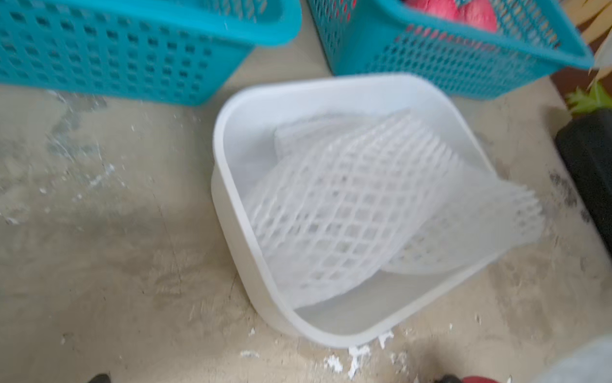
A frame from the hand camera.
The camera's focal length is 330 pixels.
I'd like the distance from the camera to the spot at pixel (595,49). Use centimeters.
66.7 centimeters.
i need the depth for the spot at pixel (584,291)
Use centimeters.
41.9 centimeters.
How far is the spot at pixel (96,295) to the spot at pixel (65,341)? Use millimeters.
27 millimeters.
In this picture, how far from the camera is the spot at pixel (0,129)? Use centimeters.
19.4 centimeters.
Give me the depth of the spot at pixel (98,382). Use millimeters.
80 millimeters.
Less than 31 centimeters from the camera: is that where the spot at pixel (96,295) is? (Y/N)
Y.
